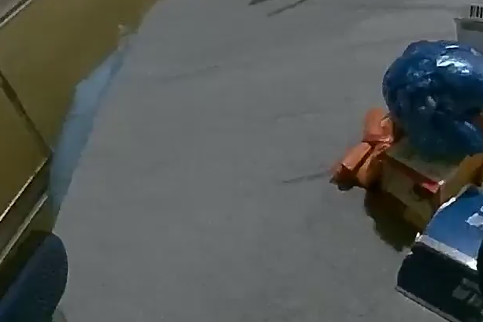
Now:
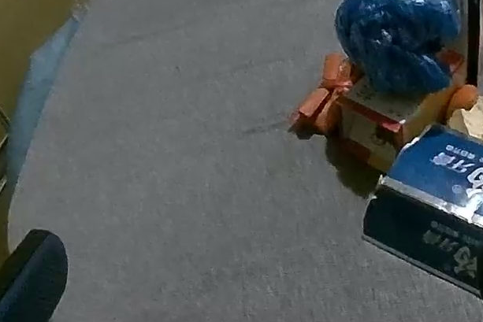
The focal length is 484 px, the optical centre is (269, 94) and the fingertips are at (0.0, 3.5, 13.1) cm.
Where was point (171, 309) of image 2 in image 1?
out of view
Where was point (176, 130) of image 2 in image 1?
[218, 172]
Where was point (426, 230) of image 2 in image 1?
[457, 286]
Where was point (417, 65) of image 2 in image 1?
[459, 131]
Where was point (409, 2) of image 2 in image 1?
[455, 72]
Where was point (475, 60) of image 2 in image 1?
out of view
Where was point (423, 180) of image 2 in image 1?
[457, 239]
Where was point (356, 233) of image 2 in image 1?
[390, 285]
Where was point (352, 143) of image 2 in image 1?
[390, 197]
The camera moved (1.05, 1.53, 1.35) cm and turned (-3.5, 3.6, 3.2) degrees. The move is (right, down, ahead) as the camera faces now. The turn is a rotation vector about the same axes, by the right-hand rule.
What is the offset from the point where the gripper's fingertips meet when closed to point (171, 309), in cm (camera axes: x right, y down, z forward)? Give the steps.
Same point in image 1: out of view, so can't triangulate
Depth by eye ≈ 26.6 cm
Right of the camera ≈ -5.9 cm
Down from the camera ≈ 12.9 cm
From the fingertips = (right, down, depth) − fingertips = (-5.9, 12.9, 26.6) − (0.0, 3.5, 13.1) = (-5.9, 9.4, 13.5) cm
Between the fingers? no
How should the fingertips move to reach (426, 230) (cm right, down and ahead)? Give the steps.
Same point in image 1: (457, 286)
Lens distortion: too large to triangulate
Depth by eye ≈ 24.4 cm
Right of the camera ≈ 8.4 cm
Down from the camera ≈ 7.3 cm
From the fingertips = (right, down, depth) − fingertips = (8.4, 7.3, 24.4) − (0.0, 3.5, 13.1) = (8.4, 3.8, 11.3) cm
Between the fingers? no
